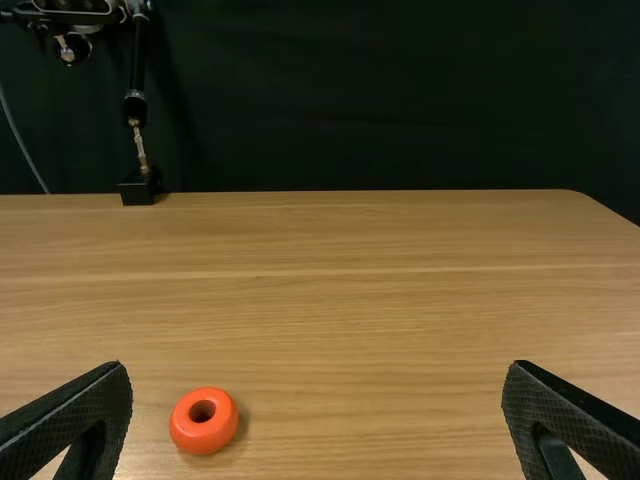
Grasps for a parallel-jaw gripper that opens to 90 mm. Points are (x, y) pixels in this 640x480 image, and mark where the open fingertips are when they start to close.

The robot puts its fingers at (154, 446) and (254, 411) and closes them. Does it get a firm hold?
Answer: Yes

